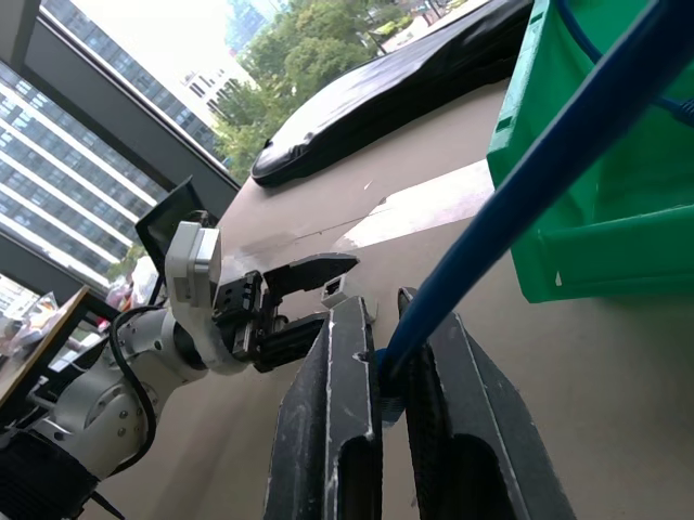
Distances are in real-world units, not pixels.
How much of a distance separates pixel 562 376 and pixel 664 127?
14.5cm

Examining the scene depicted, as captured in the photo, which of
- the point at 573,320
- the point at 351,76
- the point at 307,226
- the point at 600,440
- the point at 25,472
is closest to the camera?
the point at 600,440

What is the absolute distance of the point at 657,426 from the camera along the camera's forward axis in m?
0.14

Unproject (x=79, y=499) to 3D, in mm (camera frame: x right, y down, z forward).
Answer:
(-155, 142, 254)

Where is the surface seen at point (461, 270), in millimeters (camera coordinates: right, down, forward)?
(17, 1, 62)

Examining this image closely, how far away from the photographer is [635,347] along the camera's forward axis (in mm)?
164

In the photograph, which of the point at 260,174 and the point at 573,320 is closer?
the point at 573,320

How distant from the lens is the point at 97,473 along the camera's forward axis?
0.867 ft

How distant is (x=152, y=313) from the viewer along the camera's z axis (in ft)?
1.05

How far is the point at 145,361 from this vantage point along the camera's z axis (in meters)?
0.30

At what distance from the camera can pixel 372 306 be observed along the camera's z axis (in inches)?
11.61

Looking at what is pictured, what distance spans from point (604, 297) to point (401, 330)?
0.15 m

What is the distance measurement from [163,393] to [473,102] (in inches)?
14.26

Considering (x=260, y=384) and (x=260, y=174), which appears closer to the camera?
(x=260, y=384)

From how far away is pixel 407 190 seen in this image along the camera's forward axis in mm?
370

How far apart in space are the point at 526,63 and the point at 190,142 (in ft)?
4.36

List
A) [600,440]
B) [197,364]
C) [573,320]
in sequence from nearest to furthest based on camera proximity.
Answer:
[600,440], [573,320], [197,364]

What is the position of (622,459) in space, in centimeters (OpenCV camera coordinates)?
(9.6, 6.8, 14.5)

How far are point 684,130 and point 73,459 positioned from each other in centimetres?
37.9

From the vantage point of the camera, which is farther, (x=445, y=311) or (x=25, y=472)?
(x=25, y=472)

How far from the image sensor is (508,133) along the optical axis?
17.2 centimetres

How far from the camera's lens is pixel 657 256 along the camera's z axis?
0.501ft

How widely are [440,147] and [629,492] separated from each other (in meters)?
0.30
